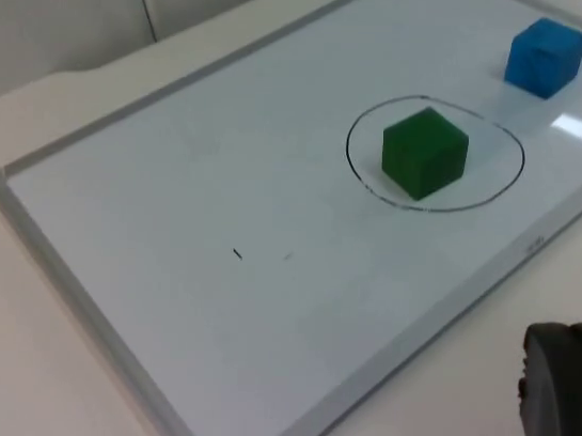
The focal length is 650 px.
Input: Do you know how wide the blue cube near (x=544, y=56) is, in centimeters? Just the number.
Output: 7.0
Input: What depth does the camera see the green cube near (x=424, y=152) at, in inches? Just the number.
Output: 20.3
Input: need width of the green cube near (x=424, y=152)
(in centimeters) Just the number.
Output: 7.3
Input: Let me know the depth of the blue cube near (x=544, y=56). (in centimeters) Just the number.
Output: 60.4
